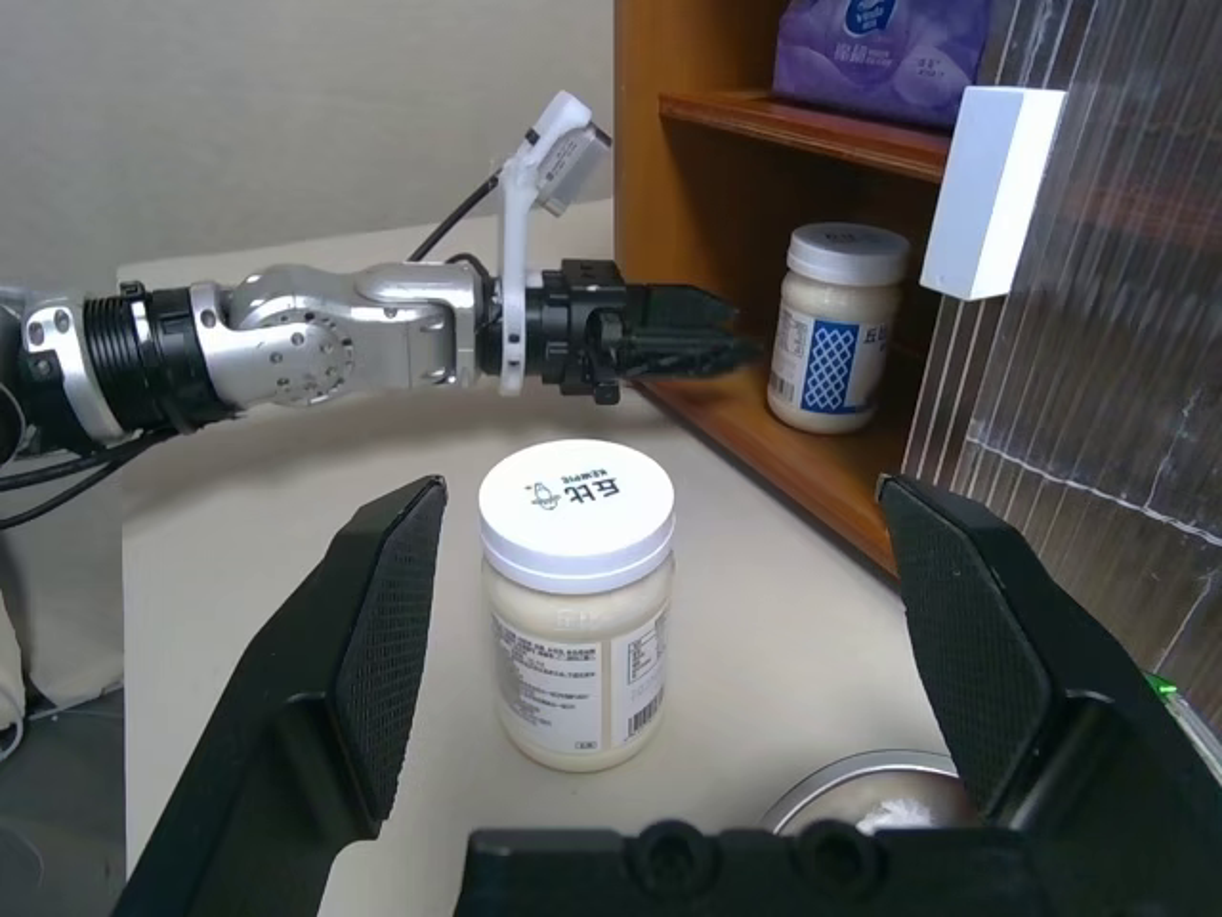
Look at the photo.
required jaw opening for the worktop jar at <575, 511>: 5 cm
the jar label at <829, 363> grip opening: 5 cm
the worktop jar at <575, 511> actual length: 10 cm
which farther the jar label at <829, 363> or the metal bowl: The jar label
